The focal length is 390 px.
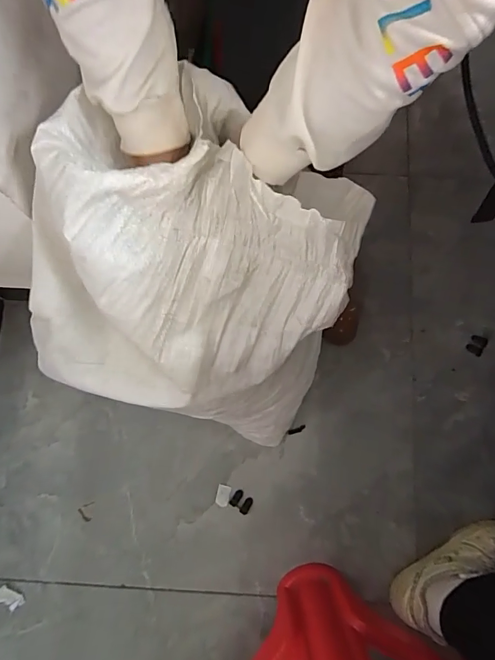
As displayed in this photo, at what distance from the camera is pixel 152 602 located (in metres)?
0.66

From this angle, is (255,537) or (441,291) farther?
(441,291)

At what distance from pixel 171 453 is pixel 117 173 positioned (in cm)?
52.7

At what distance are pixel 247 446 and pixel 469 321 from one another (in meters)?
0.48

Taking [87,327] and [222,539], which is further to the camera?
[222,539]

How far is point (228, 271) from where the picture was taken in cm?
38.7

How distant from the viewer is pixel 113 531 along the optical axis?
2.244 feet

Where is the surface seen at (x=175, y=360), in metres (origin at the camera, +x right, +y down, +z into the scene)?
(-0.075, 0.031, 0.405)

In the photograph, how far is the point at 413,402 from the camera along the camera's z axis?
2.343ft

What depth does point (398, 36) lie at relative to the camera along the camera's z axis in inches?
8.68

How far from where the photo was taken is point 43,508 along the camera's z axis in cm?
68.6

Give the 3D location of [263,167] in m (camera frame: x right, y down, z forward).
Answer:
(0.013, -0.133, 0.320)

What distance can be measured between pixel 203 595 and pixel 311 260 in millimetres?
611

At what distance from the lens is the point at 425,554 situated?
0.67m

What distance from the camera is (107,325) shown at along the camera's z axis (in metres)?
0.44

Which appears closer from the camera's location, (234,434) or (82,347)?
(82,347)

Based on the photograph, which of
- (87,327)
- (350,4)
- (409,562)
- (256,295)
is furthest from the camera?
(409,562)

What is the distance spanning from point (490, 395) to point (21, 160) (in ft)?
2.64

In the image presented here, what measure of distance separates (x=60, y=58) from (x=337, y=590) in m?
0.84

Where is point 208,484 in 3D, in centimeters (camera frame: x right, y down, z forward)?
(-7.0, 27.8, 69.9)

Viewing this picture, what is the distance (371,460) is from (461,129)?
2.117 ft

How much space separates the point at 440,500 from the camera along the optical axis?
685 millimetres

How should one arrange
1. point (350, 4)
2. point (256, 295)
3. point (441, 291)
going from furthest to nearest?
point (441, 291) > point (256, 295) > point (350, 4)
